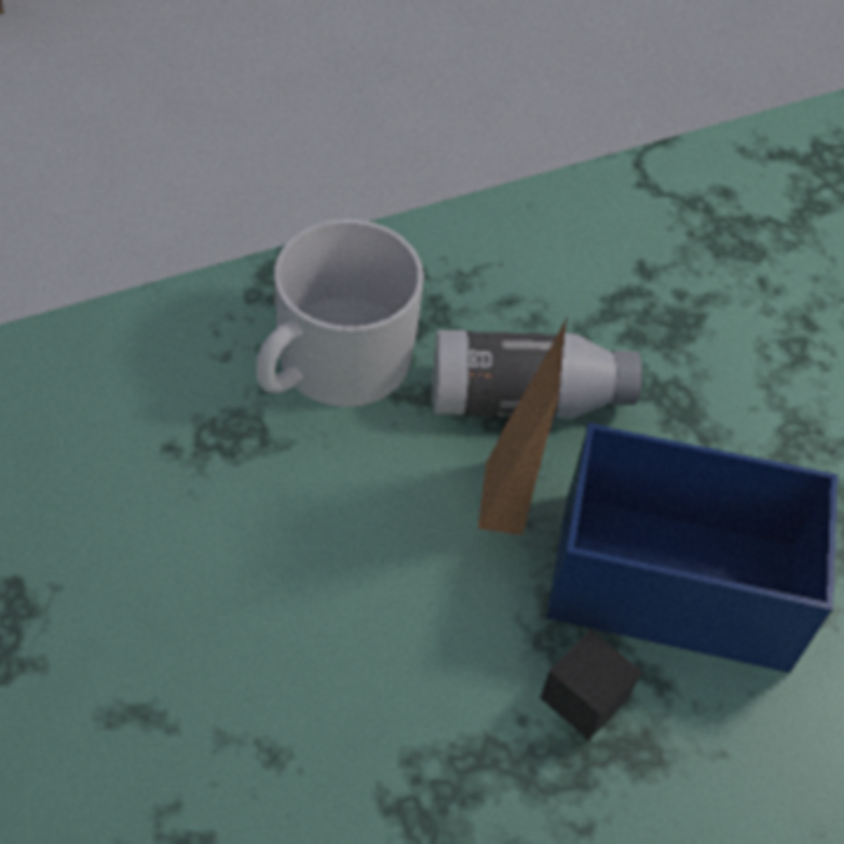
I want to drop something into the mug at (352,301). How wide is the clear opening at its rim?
~75 mm.
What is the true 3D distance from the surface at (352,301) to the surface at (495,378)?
~114 mm.
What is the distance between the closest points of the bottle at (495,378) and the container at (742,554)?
~40 mm.
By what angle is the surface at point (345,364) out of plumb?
~1 deg.
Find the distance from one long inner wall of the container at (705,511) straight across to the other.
~71 mm.
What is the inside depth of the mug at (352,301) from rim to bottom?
~61 mm.
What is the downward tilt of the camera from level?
~54 deg.
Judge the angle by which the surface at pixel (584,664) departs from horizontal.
~0 deg.
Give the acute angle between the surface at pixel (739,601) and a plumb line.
~1 deg.
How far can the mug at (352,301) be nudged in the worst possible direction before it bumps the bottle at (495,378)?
~11 mm.
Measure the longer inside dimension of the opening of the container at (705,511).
~116 mm.
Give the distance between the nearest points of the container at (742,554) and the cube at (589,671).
~18 mm.
